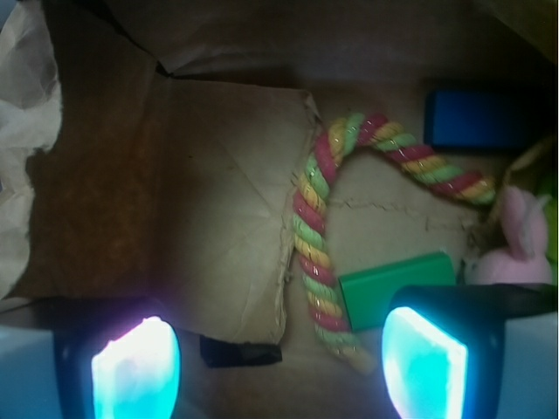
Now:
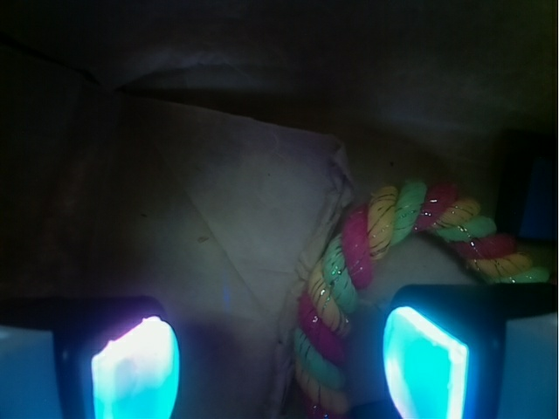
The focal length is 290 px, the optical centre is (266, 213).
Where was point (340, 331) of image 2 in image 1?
[319, 208]
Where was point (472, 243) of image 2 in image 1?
[400, 151]
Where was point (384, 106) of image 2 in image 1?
[339, 71]
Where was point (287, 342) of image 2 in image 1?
[289, 225]
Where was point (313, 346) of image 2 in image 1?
[303, 220]
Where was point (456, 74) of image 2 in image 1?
[379, 45]
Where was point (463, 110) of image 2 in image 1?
[390, 68]
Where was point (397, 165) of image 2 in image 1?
[352, 109]
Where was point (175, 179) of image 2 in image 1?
[208, 131]
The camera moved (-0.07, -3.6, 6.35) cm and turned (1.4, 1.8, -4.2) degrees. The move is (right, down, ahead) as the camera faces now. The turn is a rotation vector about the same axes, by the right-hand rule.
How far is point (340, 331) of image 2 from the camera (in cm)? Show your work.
Same point in image 1: (319, 208)
Lens distortion: small
Corrected for the turn = (319, 208) rotated by (-1.4, -1.8, 4.2) degrees = (310, 219)
Shift in y = 219 − 331 = -112 px
Pixels from centre = 219 − 213 = 6 px
Depth = (focal length × move down − pixels from centre × move ahead) / shift = (290 × (-3.6) − 6 × 6.35) / (-112) = (-1044 − 38.1) / (-112) = -1082.1 / (-112) = 9.7 cm
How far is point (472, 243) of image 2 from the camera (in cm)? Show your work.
Same point in image 1: (400, 151)
Lens distortion: too large to triangulate
Depth ≈ 9.8 cm
